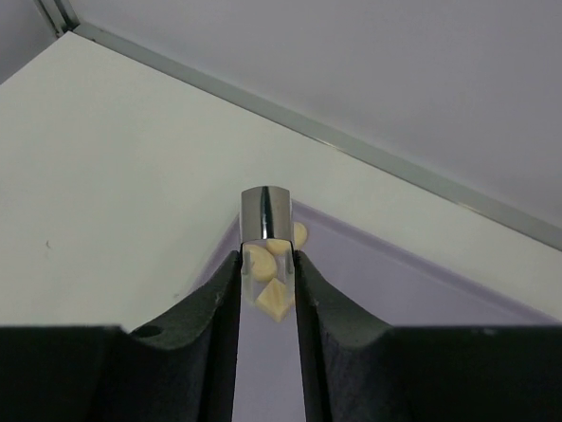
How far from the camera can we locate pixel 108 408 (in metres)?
0.04

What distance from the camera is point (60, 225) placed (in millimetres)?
337

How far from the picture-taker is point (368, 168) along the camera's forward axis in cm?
37.9

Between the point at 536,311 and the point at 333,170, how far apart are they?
8.35 inches

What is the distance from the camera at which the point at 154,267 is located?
1.053 ft

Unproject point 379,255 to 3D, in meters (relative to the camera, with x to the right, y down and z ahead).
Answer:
(0.087, 0.040, 0.331)

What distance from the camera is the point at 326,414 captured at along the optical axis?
6.8 centimetres

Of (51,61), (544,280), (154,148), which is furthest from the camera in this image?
(51,61)

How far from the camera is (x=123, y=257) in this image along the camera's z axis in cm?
32.5

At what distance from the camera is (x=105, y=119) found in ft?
1.31

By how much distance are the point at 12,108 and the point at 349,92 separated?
1.206 ft

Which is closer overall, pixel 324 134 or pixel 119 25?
pixel 324 134

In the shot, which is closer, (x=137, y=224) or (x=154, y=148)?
(x=137, y=224)

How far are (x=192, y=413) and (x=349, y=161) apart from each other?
34.2cm

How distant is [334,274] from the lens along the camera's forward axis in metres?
0.32

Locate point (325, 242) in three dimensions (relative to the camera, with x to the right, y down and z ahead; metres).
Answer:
(0.040, 0.028, 0.336)

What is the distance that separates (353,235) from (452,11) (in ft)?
0.61

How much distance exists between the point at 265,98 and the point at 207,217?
0.17 metres

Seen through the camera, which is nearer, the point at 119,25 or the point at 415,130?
the point at 415,130

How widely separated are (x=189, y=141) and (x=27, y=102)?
0.20 metres

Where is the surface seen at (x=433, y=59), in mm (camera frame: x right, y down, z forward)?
(119, -119, 290)

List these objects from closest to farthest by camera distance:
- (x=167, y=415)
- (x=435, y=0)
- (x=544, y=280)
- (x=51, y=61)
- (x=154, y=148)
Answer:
(x=167, y=415) → (x=435, y=0) → (x=544, y=280) → (x=154, y=148) → (x=51, y=61)

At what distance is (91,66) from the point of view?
17.11 inches
